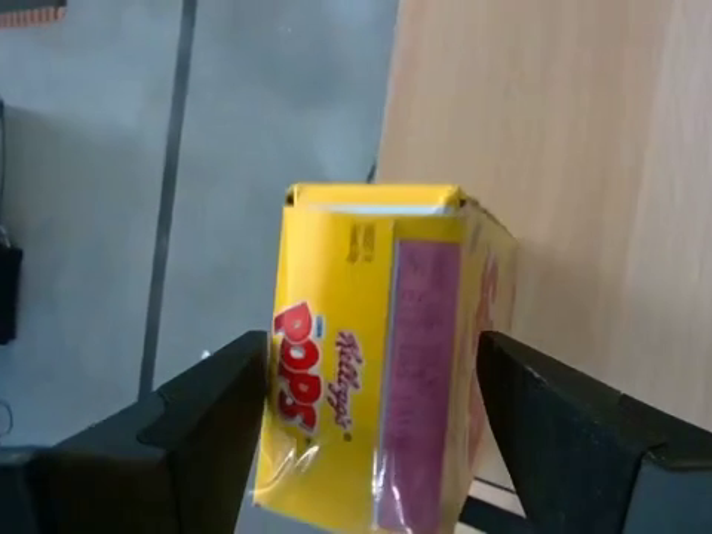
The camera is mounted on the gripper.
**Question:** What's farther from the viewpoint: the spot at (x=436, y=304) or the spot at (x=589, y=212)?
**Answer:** spot at (x=589, y=212)

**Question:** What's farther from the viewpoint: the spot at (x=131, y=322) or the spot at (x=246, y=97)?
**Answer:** spot at (x=131, y=322)

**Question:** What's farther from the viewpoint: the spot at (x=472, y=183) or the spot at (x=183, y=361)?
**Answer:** spot at (x=183, y=361)

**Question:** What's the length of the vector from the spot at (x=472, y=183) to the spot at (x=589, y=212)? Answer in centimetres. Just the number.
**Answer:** 5

